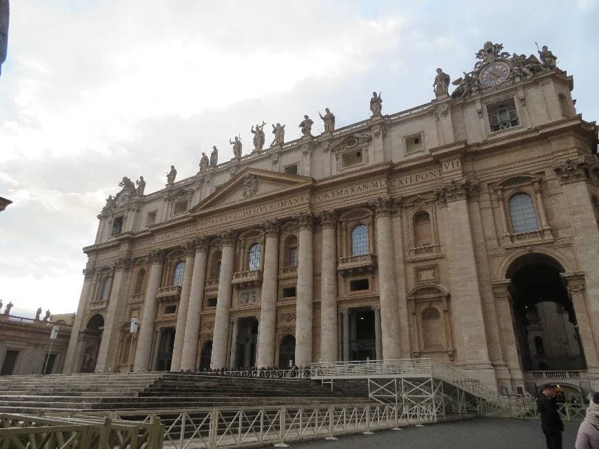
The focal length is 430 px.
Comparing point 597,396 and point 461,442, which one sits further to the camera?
point 461,442

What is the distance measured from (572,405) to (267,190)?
24.8 m

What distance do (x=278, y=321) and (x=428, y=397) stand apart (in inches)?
553

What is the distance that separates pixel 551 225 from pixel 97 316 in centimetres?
4190

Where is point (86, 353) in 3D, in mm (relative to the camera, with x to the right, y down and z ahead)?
(-21764, 13205, 43417)

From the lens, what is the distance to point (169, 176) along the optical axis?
45175 mm

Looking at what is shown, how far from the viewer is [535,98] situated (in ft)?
93.0

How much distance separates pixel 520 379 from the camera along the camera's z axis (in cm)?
2307

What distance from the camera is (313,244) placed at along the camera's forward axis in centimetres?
3228

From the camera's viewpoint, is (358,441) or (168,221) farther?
(168,221)

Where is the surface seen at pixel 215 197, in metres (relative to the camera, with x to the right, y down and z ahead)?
(-7.57, -2.39, 38.24)

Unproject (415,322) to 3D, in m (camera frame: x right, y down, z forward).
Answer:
(7.35, 6.24, 27.02)

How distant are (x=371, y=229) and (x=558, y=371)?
13872mm

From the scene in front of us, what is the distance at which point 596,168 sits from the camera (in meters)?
25.3

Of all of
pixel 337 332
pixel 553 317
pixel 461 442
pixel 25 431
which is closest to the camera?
pixel 25 431

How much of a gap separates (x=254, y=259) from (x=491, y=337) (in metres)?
18.8

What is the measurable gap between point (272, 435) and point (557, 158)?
77.0 ft

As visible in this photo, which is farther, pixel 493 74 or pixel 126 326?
pixel 126 326

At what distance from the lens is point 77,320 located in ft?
146

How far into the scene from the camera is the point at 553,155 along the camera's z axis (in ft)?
85.6

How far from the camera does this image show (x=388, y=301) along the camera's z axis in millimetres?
27224

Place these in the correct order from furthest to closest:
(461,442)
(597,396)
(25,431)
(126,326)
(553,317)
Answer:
1. (553,317)
2. (126,326)
3. (461,442)
4. (597,396)
5. (25,431)

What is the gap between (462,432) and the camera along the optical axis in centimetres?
1397
